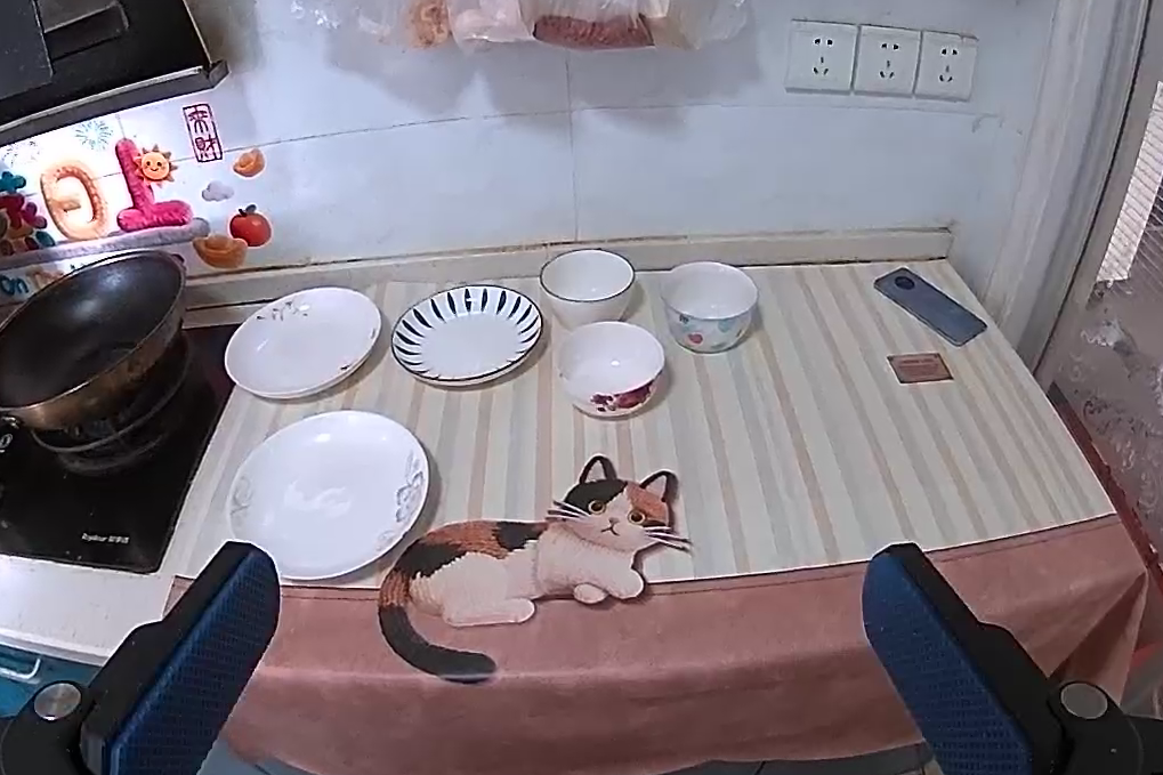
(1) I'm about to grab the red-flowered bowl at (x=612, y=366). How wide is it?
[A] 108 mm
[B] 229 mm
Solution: A
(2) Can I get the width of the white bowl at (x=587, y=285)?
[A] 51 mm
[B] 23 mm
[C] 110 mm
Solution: C
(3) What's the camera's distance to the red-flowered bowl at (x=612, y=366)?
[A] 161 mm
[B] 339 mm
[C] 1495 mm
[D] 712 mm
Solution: D
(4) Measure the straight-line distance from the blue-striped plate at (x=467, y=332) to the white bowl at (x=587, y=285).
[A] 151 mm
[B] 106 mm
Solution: A
